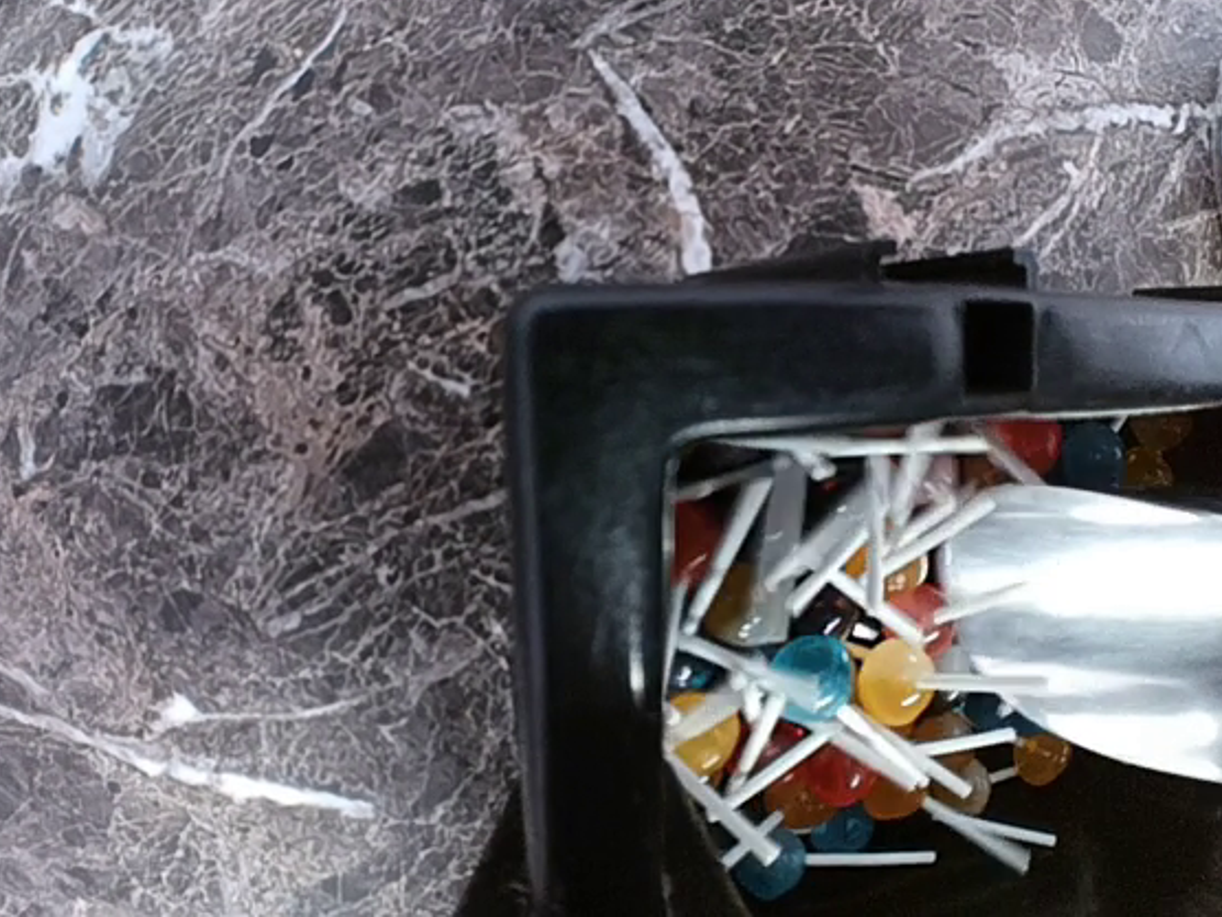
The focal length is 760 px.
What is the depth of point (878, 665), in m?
0.113
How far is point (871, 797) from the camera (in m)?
0.118
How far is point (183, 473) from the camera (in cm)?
11.7
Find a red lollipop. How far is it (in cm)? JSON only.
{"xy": [695, 526], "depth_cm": 10.9}
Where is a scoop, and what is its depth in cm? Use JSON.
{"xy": [1150, 619], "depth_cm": 9.7}
